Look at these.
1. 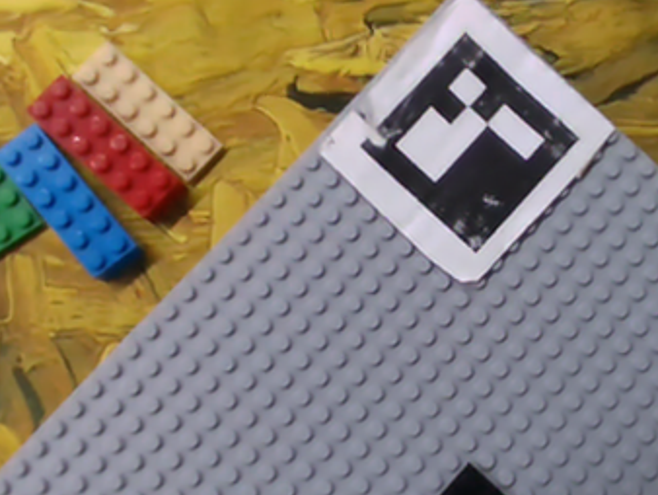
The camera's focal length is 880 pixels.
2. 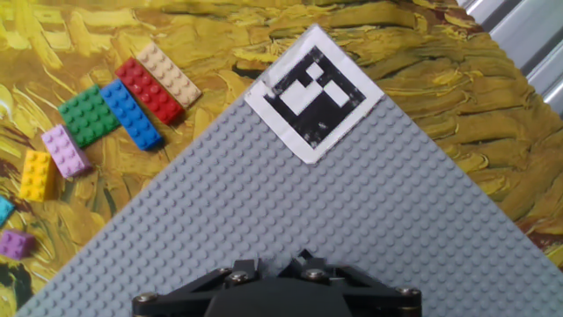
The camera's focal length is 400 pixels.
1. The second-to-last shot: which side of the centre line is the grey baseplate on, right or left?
right
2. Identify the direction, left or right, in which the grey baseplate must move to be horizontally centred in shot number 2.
left
